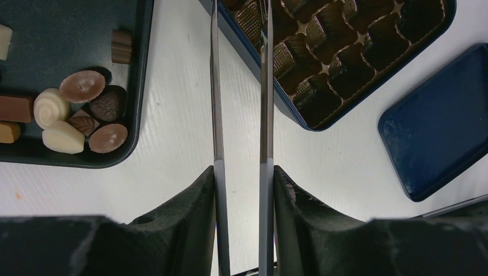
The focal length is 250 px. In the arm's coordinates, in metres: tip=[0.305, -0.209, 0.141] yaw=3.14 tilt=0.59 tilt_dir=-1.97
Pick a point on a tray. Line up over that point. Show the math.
Tray: pixel (61, 28)
Spot straight below the gripper: (215, 117)
Error right in the image: about -0.125 m
Error up in the image: about 0.087 m
Image right, in the arm's axes = (cos(yaw), sin(yaw)) = (cos(3.14), sin(3.14)) = (-1.000, 0.002)
Image up, in the arm's axes = (-sin(yaw), cos(yaw)) = (-0.002, -1.000)
Move = error right * image right + error up * image up = -0.125 * (-1.000, 0.002) + 0.087 * (-0.002, -1.000) = (0.125, -0.087) m
New position = tip + move = (0.305, -0.209) + (0.125, -0.087) = (0.430, -0.296) m
Length of the move = sqrt(0.125^2 + (-0.087)^2) = 0.152 m
Lined up already (within 0.02 m)? 0.152 >= 0.02, so no
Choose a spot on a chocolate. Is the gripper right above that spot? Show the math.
Chocolate: pixel (109, 137)
Spot straight below the gripper: (215, 117)
Error right in the image: about -0.103 m
Error up in the image: about -0.008 m
Image right, in the arm's axes = (cos(yaw), sin(yaw)) = (cos(3.14), sin(3.14)) = (-1.000, 0.002)
Image up, in the arm's axes = (-sin(yaw), cos(yaw)) = (-0.002, -1.000)
Move = error right * image right + error up * image up = -0.103 * (-1.000, 0.002) + (-0.008) * (-0.002, -1.000) = (0.103, 0.008) m
New position = tip + move = (0.305, -0.209) + (0.103, 0.008) = (0.408, -0.201) m
Length of the move = sqrt(0.103^2 + 0.008^2) = 0.103 m
Lined up (within 0.02 m)? 0.103 >= 0.02, so no
